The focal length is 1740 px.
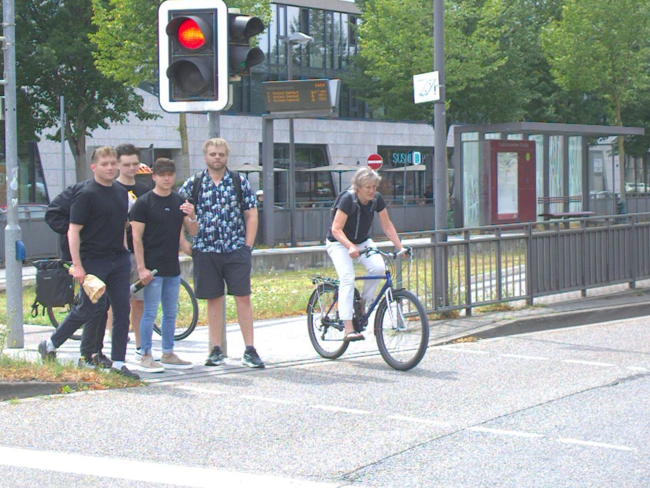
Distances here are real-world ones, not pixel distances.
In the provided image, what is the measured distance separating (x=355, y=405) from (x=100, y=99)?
3711 cm

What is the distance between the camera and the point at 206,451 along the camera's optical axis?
9.86 m

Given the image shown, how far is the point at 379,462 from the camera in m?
9.73

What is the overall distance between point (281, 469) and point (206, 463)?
1.40 ft

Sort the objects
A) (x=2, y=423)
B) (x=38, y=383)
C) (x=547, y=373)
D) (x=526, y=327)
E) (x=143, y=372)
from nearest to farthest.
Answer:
(x=2, y=423) → (x=38, y=383) → (x=143, y=372) → (x=547, y=373) → (x=526, y=327)

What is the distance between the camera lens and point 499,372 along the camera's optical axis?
1458 cm

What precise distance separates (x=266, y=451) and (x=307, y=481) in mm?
1000

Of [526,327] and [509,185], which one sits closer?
[526,327]

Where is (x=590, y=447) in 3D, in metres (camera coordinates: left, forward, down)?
(-1.59, 10.41, 1.21)

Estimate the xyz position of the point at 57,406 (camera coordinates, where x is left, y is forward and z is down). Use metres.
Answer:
(1.79, 11.61, 1.08)

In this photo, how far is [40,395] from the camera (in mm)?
12205

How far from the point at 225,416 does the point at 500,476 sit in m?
2.66

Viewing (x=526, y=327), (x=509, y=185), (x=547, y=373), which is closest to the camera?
(x=547, y=373)

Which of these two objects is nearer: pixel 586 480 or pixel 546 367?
pixel 586 480

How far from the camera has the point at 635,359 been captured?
625 inches

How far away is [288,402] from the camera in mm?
12391

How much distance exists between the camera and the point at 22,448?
982 centimetres

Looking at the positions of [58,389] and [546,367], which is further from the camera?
[546,367]

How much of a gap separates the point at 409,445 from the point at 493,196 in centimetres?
3449

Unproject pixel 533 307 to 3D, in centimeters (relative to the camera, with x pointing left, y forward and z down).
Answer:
(-238, 1984, 71)

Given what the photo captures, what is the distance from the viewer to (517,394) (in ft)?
42.8

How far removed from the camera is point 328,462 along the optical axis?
9581 mm

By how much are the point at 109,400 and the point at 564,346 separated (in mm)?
6111
